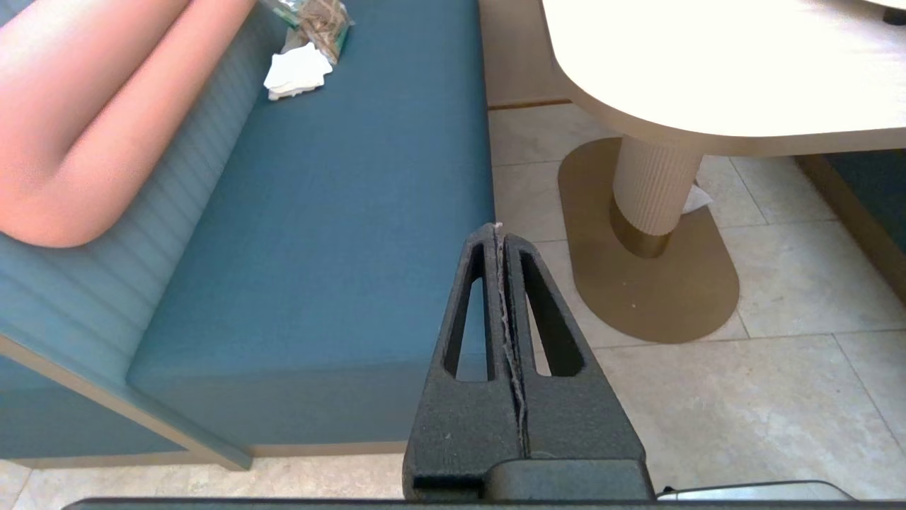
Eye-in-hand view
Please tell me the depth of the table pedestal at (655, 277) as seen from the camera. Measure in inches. About 45.5 inches.
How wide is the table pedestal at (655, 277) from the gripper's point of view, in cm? About 41.3 centimeters.
